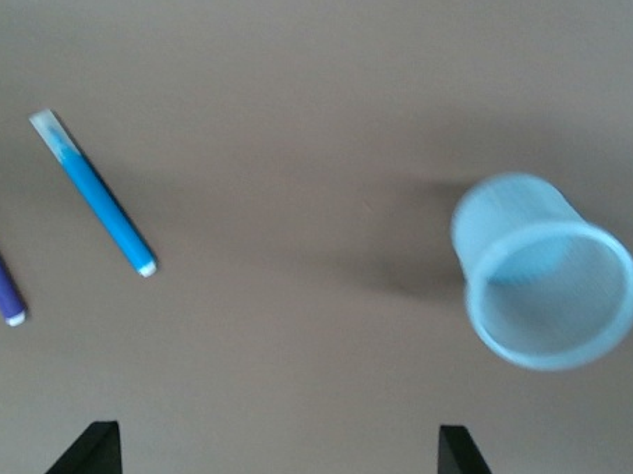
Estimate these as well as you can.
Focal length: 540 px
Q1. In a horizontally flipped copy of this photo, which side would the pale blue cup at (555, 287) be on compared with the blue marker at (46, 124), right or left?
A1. left

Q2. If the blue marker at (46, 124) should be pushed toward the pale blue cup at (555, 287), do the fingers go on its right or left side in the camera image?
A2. left

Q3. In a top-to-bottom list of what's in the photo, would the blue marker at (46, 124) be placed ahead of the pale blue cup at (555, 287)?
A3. yes

